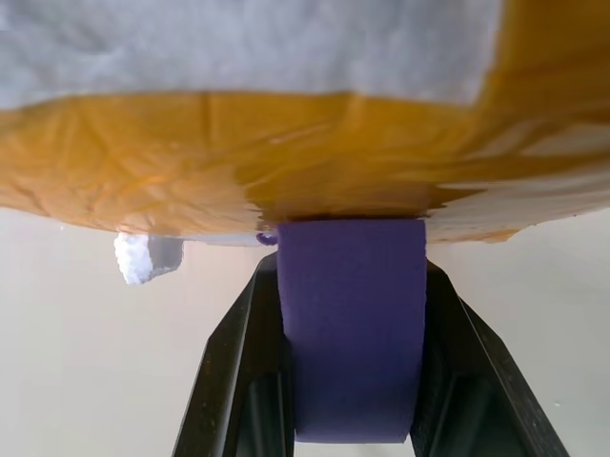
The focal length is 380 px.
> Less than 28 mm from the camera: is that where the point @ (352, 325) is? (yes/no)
no
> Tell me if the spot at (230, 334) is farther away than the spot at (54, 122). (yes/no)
yes
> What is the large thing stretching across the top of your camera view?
a package wrapped in brown tape
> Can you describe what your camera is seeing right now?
A grey package wrapped in shiny brown tape fills the top of the view, with a flat purple piece between two black gripper fingers below it, against a pale surface.
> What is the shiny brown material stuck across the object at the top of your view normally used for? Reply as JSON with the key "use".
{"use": "sealing and securing packages"}
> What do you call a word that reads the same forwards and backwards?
It is called a palindrome.
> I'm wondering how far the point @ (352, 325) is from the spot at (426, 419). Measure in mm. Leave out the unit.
21
